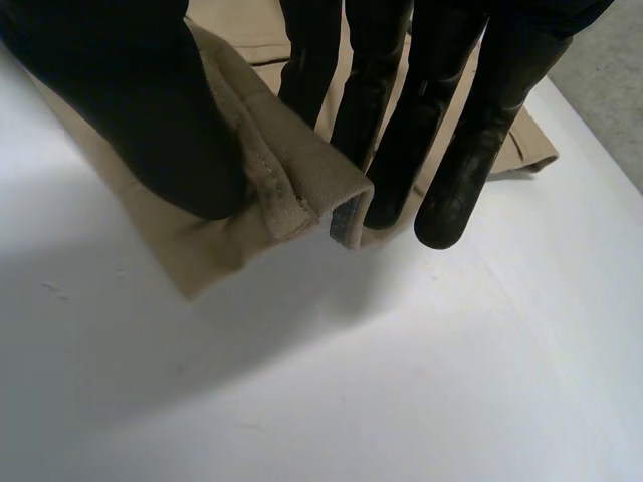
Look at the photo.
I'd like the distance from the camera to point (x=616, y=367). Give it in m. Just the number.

0.250

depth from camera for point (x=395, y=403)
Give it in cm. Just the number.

13.9

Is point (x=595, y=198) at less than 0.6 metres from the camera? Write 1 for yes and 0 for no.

1

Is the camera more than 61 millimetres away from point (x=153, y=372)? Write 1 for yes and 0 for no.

1

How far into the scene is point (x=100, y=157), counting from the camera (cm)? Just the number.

12.2

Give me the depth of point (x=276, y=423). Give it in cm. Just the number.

11.3

